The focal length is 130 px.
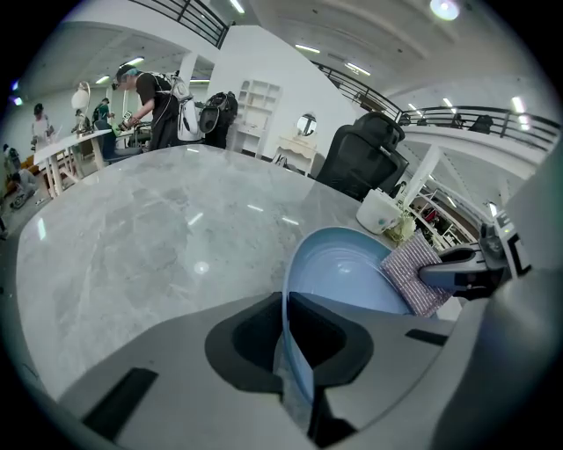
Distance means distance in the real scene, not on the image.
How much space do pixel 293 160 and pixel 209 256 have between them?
10.850ft

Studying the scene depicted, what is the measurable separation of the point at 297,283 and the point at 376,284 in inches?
5.06

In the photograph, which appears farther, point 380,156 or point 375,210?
point 380,156

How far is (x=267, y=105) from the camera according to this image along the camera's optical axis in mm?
2457

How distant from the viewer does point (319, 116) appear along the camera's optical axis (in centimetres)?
250.0

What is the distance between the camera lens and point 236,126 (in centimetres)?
261.6

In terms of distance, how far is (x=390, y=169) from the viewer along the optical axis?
2.059ft

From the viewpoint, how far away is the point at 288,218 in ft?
0.76

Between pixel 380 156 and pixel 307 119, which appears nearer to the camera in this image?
pixel 380 156

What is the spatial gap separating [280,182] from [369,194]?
24.1 centimetres

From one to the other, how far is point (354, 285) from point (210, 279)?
17.0 centimetres

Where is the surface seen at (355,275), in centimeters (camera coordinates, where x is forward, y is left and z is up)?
(16.7, -10.1, -6.7)

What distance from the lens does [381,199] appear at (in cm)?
26.8

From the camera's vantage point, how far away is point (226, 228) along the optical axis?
0.546 feet

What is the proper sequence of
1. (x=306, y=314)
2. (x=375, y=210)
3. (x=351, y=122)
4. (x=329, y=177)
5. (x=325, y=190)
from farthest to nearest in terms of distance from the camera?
(x=351, y=122), (x=329, y=177), (x=325, y=190), (x=375, y=210), (x=306, y=314)

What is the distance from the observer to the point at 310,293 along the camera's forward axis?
5.32 inches

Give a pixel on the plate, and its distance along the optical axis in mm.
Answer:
(347, 282), 156 mm

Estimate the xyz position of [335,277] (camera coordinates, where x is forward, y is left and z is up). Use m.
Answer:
(0.155, -0.065, -0.062)
